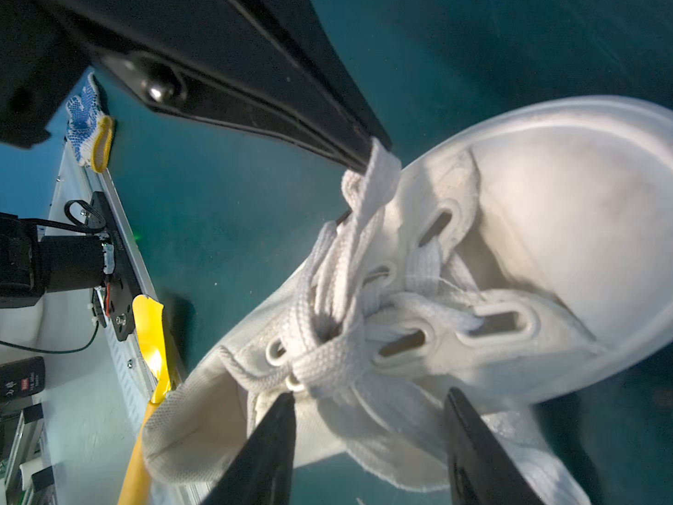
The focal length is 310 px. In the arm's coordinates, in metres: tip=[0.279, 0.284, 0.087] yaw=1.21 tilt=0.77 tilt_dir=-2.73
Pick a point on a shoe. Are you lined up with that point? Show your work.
Shoe: at (515, 264)
Spot straight below the gripper: (363, 403)
Gap right in the image: about 0.040 m
Gap up in the image: about 0.041 m
Image right, in the arm's axes = (cos(yaw), sin(yaw)) = (cos(1.21), sin(1.21)) = (0.353, 0.936)
Image up, in the arm's axes = (-sin(yaw), cos(yaw)) = (-0.936, 0.353)
Move = gap right * image right + gap up * image up = 0.040 * (0.353, 0.936) + 0.041 * (-0.936, 0.353) = (-0.024, 0.052) m
New position = tip + move = (0.279, 0.284) + (-0.024, 0.052) = (0.255, 0.336) m
Length of the move = sqrt((-0.024)^2 + 0.052^2) = 0.057 m
Lined up (within 0.02 m)? 0.057 >= 0.02, so no
